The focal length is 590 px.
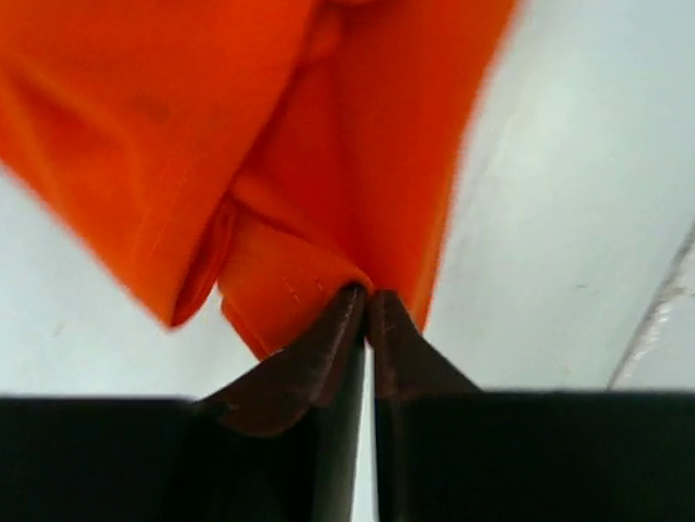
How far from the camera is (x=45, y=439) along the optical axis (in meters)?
0.035

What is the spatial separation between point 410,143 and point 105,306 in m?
0.167

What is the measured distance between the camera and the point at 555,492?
0.031 m

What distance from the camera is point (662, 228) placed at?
27.3 centimetres

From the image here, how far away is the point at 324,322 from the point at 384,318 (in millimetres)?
12

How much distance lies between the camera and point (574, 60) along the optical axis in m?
0.245

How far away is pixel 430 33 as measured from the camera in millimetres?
188

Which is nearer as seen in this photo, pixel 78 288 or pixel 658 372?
pixel 78 288

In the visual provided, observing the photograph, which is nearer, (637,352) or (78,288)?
(78,288)

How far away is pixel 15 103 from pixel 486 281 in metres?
0.206

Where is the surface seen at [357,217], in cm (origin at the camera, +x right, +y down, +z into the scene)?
(0.3, -1.4, 18.8)

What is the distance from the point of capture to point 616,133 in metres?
0.257

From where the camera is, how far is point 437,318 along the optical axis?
0.284 metres

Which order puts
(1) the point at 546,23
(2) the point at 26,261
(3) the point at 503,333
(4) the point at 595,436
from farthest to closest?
(3) the point at 503,333
(2) the point at 26,261
(1) the point at 546,23
(4) the point at 595,436

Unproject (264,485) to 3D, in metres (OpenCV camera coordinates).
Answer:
(-0.007, 0.019, 0.051)

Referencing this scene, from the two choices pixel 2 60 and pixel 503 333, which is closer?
pixel 2 60

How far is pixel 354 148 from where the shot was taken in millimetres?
191

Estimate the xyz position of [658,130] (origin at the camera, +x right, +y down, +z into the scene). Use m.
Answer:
(0.144, -0.060, 0.257)

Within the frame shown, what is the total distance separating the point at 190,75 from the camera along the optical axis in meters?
0.188

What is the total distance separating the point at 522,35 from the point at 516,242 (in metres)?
0.094

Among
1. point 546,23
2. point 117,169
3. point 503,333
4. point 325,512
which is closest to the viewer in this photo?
point 325,512

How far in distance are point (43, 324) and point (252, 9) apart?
0.178 metres

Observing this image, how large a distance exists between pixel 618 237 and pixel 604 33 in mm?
96
